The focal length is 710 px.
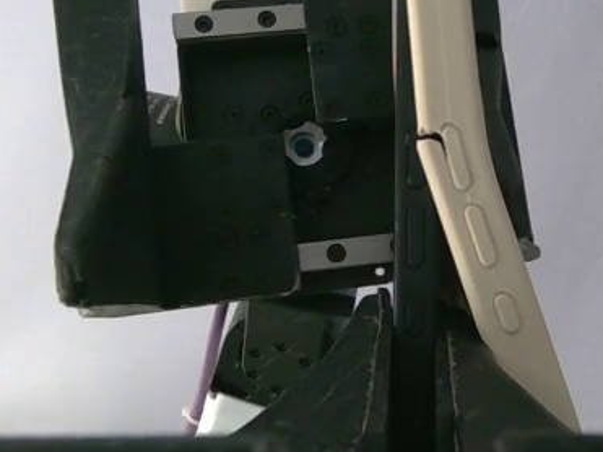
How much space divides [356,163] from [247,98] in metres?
0.042

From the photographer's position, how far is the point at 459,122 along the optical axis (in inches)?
4.67

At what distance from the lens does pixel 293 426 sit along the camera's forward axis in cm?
8.4

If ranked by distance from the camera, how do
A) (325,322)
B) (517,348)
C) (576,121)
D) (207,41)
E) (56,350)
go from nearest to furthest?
1. (517,348)
2. (207,41)
3. (325,322)
4. (576,121)
5. (56,350)

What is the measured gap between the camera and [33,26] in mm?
697

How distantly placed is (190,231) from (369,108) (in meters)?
0.065

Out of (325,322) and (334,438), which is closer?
(334,438)

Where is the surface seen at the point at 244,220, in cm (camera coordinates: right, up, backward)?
(-1.6, 0.2, -21.6)

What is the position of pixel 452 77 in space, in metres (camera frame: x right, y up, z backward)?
(0.026, 0.026, -0.119)

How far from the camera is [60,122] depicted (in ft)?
2.394

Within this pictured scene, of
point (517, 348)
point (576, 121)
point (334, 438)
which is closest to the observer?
point (334, 438)

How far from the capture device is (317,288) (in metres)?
0.224

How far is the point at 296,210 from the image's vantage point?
0.228 meters

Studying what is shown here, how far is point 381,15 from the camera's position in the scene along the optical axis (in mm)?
221

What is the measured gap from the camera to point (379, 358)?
109 millimetres

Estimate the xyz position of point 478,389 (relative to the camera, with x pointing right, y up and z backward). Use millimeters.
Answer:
(24, -22, -92)

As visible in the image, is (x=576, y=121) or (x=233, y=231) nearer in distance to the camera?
(x=233, y=231)

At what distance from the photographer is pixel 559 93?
641 mm

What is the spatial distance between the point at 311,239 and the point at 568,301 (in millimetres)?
573

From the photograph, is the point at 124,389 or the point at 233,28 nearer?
the point at 233,28

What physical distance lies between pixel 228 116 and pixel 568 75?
494mm

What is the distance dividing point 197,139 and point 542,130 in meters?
0.502

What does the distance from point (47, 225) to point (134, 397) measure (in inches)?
8.54
